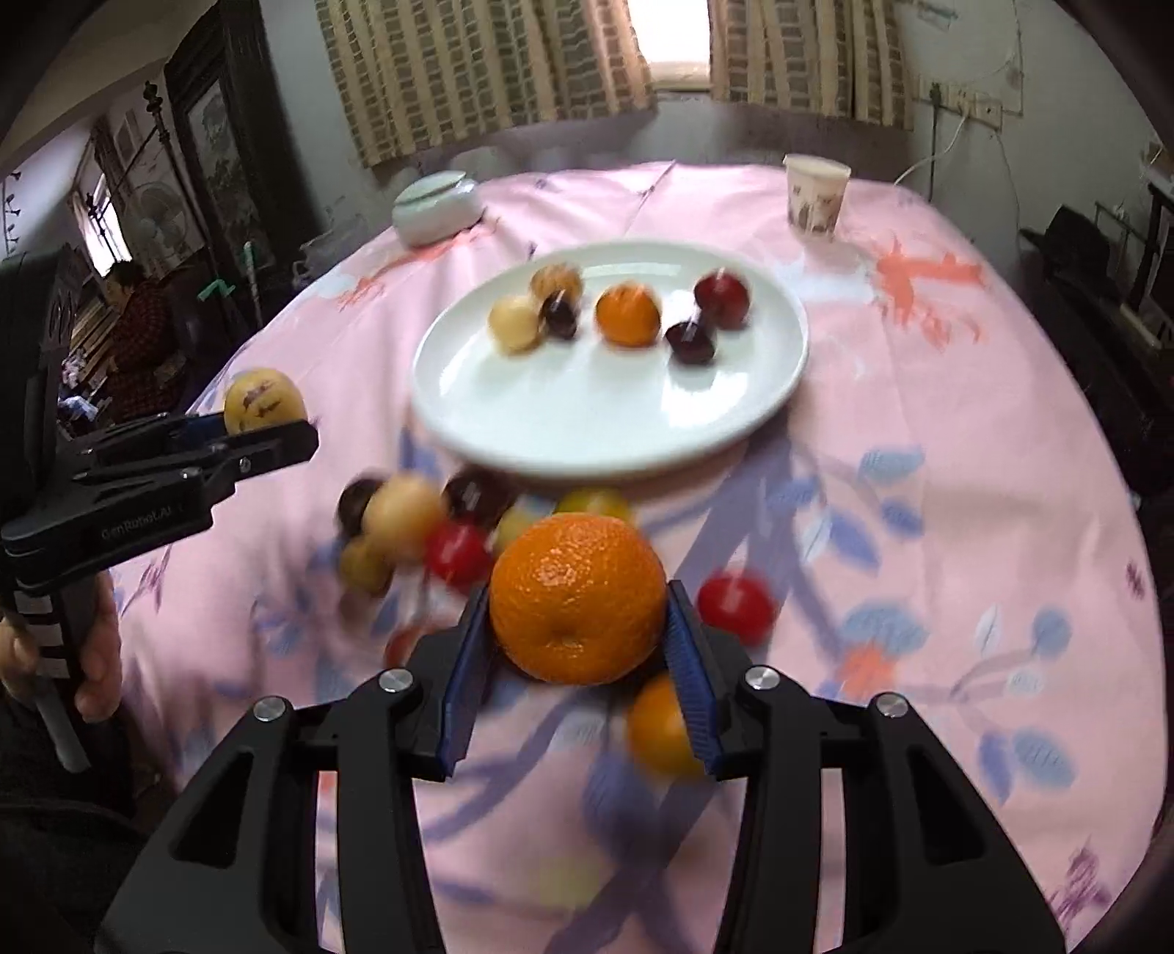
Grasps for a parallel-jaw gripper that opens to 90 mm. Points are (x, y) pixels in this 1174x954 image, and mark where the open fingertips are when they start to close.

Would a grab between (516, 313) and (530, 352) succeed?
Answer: Yes

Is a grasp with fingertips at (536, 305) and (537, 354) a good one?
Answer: No

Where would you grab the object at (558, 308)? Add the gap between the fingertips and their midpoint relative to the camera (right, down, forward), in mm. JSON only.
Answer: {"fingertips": [[480, 346], [588, 312]], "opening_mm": 80, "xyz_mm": [-33, -107, 304]}

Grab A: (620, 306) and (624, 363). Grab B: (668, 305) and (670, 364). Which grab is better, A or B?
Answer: A

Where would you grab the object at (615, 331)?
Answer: [[584, 335], [673, 323]]

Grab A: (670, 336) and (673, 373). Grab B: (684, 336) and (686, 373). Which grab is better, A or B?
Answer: B

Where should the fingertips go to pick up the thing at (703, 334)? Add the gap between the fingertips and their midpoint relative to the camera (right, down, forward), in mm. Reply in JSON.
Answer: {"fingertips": [[638, 365], [744, 347]], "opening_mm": 70, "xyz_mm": [69, -77, 267]}

